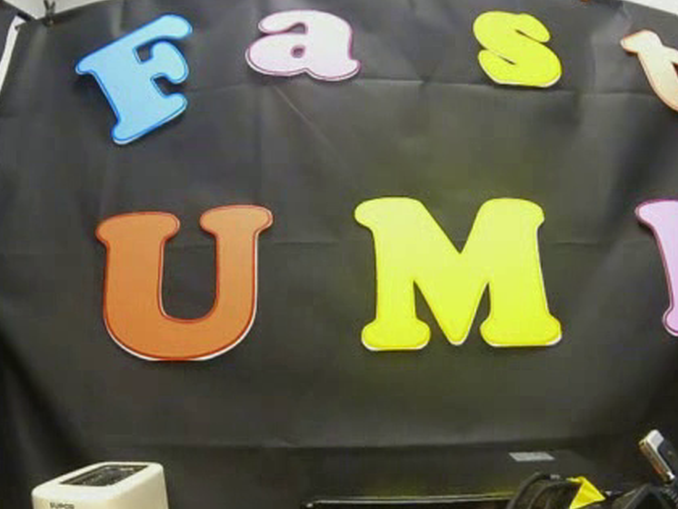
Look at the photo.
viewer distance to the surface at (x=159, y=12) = 100 centimeters
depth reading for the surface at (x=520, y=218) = 87 centimeters
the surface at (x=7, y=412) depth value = 71 centimeters
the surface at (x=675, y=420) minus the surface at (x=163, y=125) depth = -22 centimeters
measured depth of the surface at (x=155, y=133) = 93 centimeters
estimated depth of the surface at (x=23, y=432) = 71 centimeters
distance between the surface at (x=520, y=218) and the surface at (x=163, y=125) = 68 centimeters
